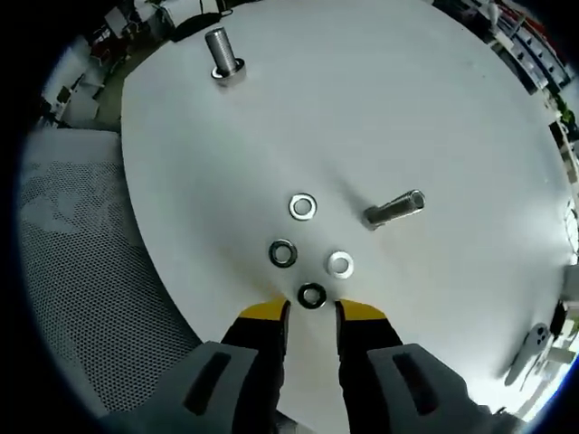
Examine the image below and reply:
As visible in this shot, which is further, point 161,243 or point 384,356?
point 161,243

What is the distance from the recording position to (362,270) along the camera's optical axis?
12.1cm

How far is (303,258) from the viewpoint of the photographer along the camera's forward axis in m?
0.12

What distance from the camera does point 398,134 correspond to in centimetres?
13.6

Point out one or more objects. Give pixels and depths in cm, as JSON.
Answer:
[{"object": "dark washer", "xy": [311, 297], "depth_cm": 11.9}, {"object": "threaded stud", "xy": [394, 208], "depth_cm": 8.6}, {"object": "white table", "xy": [435, 117], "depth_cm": 14.0}]

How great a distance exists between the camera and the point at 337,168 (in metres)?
0.13

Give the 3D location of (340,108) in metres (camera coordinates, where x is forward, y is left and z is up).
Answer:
(0.140, -0.031, 0.093)

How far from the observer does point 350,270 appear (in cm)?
12.0

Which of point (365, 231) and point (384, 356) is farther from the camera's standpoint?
point (365, 231)

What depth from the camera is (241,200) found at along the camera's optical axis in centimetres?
13.0

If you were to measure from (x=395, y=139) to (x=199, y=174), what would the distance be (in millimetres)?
161

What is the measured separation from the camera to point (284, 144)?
135mm

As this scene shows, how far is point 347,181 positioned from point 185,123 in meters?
0.16

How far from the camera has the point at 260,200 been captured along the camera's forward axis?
129 millimetres

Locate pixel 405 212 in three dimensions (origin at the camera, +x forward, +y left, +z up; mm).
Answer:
(79, -47, 3)

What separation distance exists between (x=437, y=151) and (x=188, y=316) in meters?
0.25

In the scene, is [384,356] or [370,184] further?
[370,184]

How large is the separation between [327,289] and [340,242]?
3.2 centimetres
